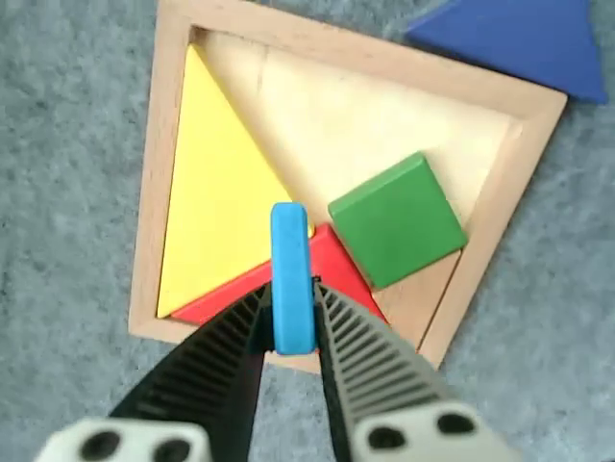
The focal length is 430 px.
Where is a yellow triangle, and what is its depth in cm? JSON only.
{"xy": [216, 202], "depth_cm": 14.5}
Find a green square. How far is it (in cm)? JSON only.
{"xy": [399, 219], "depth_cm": 14.5}
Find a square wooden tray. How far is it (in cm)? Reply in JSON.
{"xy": [533, 126], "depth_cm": 13.3}
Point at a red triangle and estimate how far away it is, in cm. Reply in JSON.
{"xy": [336, 274], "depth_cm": 15.5}
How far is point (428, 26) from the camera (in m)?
0.12
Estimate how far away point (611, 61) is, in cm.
13.3
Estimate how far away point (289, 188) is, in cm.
14.7
